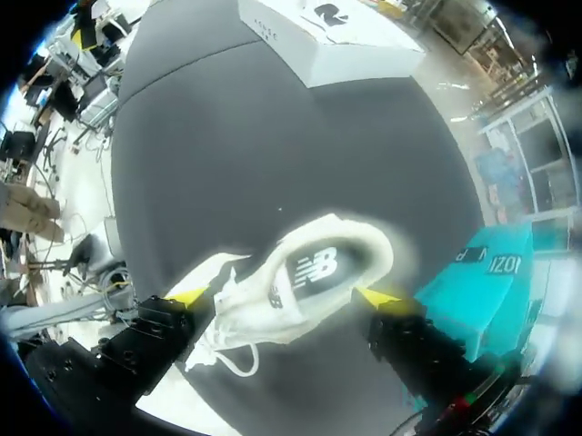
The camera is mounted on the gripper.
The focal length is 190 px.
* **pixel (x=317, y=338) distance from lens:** 0.233 m
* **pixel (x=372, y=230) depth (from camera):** 0.147 m
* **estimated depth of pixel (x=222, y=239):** 0.241 m
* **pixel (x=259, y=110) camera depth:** 0.262 m
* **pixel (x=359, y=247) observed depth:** 0.160 m
